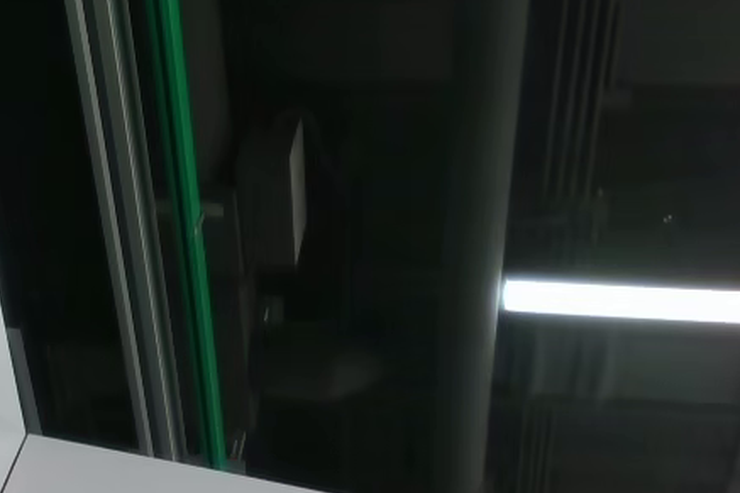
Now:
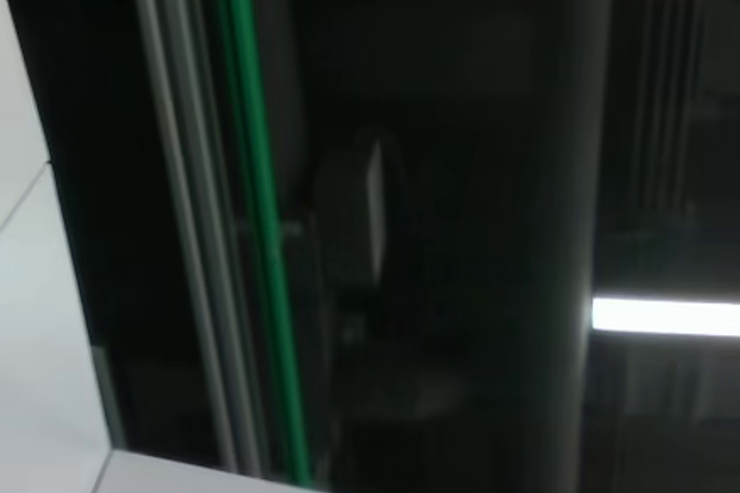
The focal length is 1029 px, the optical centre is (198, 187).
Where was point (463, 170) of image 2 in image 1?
[383, 154]
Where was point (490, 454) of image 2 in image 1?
[402, 434]
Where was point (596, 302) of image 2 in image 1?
[508, 284]
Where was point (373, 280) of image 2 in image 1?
[293, 261]
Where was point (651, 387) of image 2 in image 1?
[557, 368]
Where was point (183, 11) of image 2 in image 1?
out of view
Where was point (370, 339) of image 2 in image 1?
[288, 321]
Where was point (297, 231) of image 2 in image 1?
[218, 212]
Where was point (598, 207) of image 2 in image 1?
[512, 193]
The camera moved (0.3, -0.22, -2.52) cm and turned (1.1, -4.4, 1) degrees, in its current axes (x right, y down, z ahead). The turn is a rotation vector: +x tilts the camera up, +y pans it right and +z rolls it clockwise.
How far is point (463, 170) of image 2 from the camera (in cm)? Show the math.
In image 1: (383, 154)
Lens distortion: small
Without the rotation = (383, 154) rotated by (-1.1, 4.4, -1) degrees = (465, 169)
Parallax in x = 465 - 463 = 2 px, too small to triangulate
Estimated depth ≈ 244.2 cm
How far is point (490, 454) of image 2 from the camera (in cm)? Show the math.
In image 1: (402, 434)
Lens distortion: small
Without the rotation = (402, 434) rotated by (-1.1, 4.4, -1) degrees = (491, 455)
Parallax in x = 491 - 490 = 1 px, too small to triangulate
Estimated depth ≈ 289.8 cm
